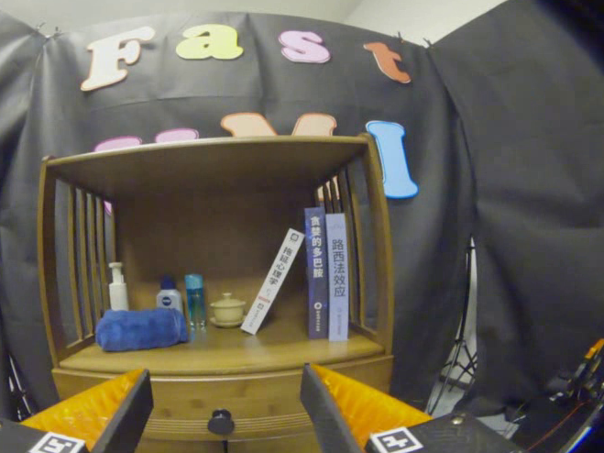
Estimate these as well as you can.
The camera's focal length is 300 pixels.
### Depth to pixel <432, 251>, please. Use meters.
0.952 meters.

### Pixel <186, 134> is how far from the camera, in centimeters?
82.2 centimeters.

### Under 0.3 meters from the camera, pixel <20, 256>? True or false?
False.

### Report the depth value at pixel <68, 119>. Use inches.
27.9 inches.

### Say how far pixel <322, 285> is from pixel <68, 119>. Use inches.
38.1 inches.

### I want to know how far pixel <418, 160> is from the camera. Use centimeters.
100.6 centimeters.

